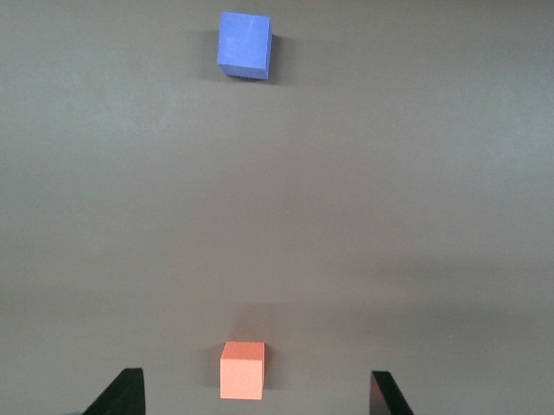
TCP centering move for the blue block @ x=245, y=34 (centimeters; use signs: + is right and down)	[-3.5, -27.2]
the orange block @ x=242, y=357 sideways distance from gripper (centimeters; count right as positive)	-4.8
forward distance from the jaw tips along the approach axis to the orange block @ x=242, y=357 (centimeters)	37.0
remaining stroke from fingertips to the blue block @ x=245, y=34 (centimeters)	33.3
